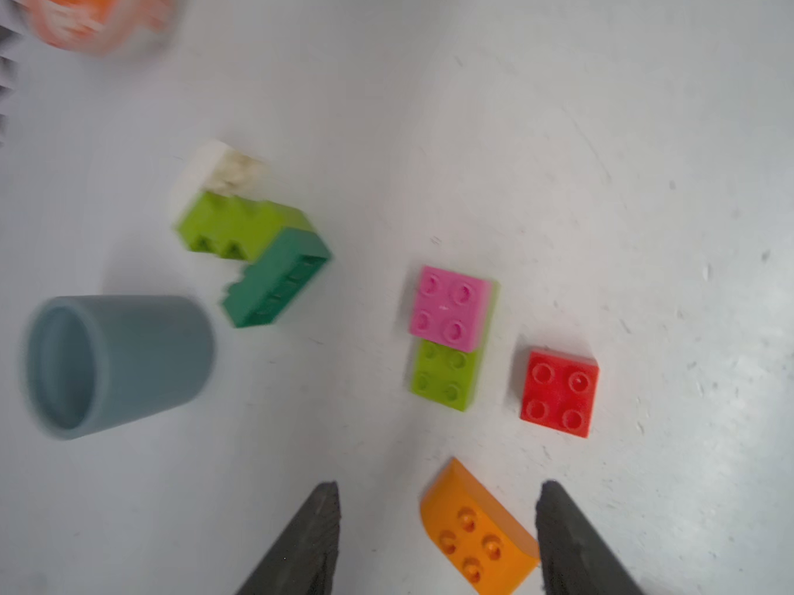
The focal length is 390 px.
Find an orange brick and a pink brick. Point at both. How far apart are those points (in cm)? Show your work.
Orange brick: at (475, 538), depth ≈ 18.3 cm
Pink brick: at (450, 307), depth ≈ 18.5 cm
Difference across the image ≈ 10.1 cm
Depth difference = 18.5 − 18.3 = 0.2 cm
Distance = √(difference across the image² + depth difference²) = √(10.1² + 0.2²) = 10.1 cm
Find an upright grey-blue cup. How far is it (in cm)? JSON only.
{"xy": [113, 365], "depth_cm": 21.7}
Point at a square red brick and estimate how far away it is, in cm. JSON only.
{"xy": [558, 392], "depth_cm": 17.4}
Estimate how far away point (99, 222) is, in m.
0.32
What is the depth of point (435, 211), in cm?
21.7
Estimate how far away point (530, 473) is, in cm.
19.8
